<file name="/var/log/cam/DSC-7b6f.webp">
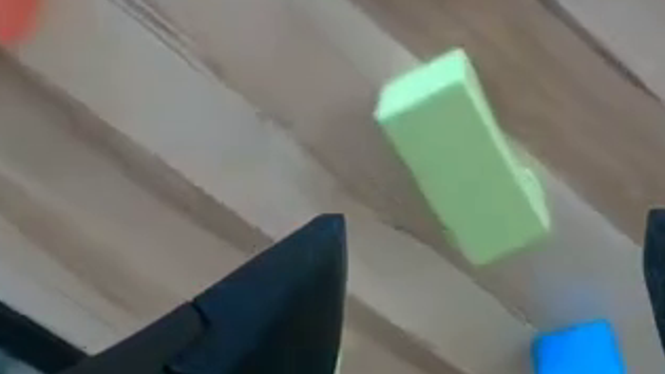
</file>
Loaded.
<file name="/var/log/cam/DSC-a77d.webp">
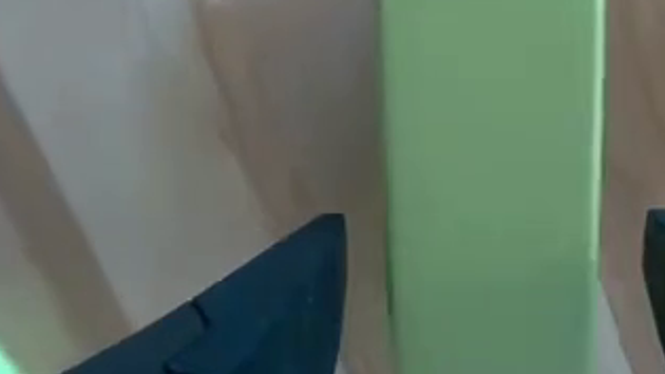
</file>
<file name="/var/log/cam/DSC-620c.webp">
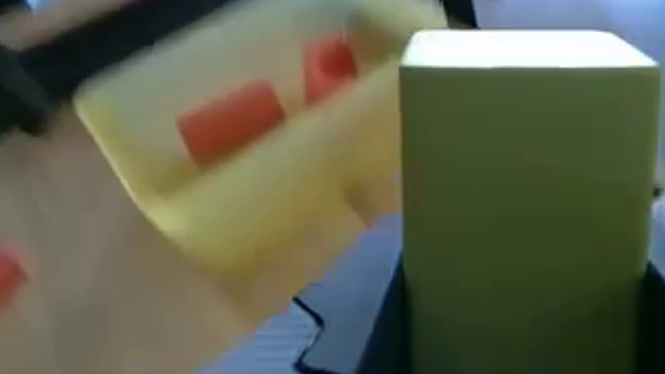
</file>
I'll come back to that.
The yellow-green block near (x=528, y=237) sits 7.6 cm from the camera.
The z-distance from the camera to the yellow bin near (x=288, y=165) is 36.1 cm.
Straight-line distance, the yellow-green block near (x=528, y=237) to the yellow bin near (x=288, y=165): 28.9 cm.
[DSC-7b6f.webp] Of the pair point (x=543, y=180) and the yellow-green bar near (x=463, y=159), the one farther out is point (x=543, y=180).
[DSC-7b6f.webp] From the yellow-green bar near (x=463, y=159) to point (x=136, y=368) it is 15.3 cm.
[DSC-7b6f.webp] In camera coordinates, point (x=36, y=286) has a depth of 28.8 cm.
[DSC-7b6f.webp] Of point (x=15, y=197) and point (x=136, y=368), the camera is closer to point (x=136, y=368).
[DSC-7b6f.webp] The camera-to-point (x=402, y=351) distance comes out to 28.1 cm.
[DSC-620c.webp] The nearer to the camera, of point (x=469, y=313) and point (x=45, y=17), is point (x=469, y=313).
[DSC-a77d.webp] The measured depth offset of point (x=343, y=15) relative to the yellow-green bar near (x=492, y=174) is 2.7 cm.
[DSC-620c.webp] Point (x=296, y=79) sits 47.4 cm from the camera.
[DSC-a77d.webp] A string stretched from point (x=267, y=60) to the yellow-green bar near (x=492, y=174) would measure 5.0 cm.
